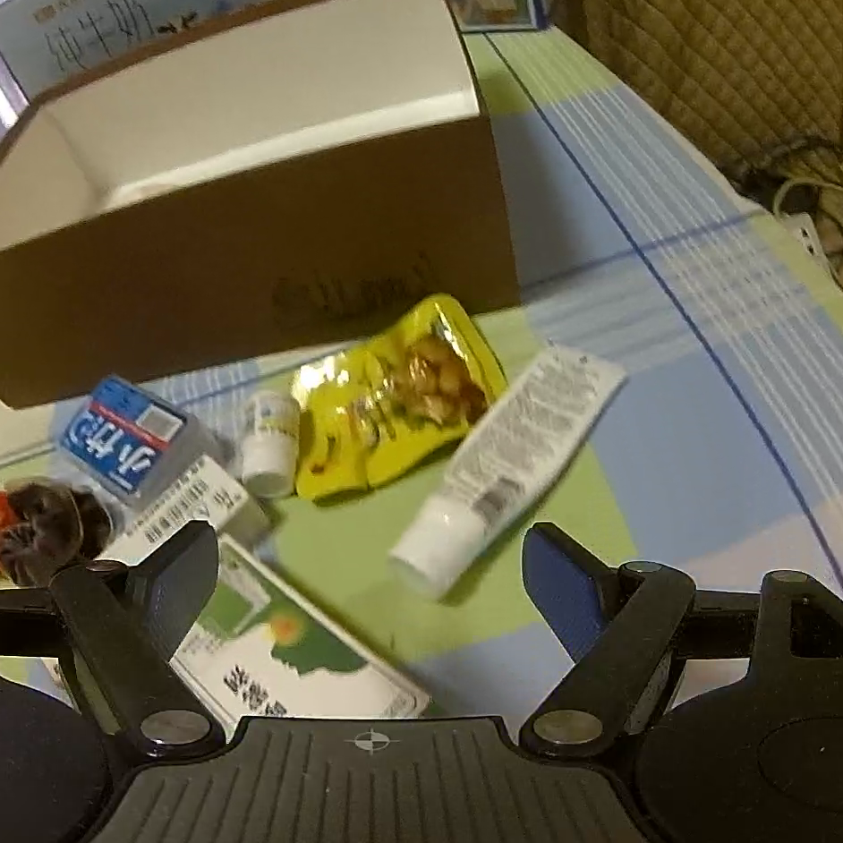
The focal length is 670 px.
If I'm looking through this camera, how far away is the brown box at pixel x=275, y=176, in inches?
Its depth is about 11.1 inches.
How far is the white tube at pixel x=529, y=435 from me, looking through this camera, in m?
I'd say 0.285 metres.
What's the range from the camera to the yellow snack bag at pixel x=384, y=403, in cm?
About 31.4 centimetres from the camera.
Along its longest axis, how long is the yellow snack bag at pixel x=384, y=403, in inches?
4.0 inches end to end.
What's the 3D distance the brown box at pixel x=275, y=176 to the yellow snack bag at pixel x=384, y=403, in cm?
Around 11.5 centimetres, point to point.
